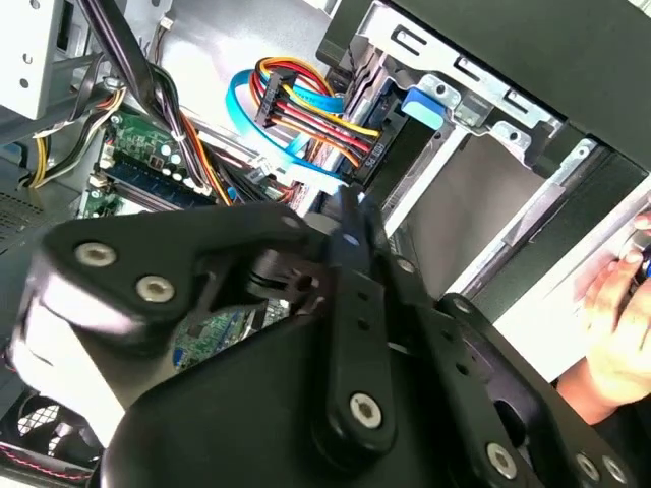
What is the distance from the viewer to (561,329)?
41.8cm

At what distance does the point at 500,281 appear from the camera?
0.18 metres

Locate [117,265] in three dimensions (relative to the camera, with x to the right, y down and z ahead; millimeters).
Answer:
(-37, 4, 71)

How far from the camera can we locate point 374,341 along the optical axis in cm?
8.1

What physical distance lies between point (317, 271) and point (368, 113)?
0.295ft

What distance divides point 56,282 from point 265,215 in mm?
54

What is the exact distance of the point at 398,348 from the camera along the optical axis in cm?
9.6

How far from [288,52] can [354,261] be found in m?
0.23

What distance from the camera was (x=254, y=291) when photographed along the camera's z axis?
108 millimetres

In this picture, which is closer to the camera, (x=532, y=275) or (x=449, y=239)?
(x=532, y=275)

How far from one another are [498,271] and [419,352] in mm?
102

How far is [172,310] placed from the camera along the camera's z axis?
0.224 ft

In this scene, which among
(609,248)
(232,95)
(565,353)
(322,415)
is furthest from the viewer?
(565,353)

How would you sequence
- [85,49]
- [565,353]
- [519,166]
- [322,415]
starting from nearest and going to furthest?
[322,415] < [519,166] < [85,49] < [565,353]

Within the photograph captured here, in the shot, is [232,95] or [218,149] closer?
[232,95]

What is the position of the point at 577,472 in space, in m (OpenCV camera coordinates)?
(0.047, 0.043, 0.074)

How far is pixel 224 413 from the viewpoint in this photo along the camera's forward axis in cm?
6.3

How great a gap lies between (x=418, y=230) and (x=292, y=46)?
166 millimetres

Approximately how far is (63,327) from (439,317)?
0.08 metres

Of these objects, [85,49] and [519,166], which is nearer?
[519,166]

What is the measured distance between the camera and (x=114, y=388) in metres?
0.07

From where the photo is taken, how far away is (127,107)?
30.9 centimetres

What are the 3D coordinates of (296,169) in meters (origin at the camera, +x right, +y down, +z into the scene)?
(-0.012, -0.032, 0.179)
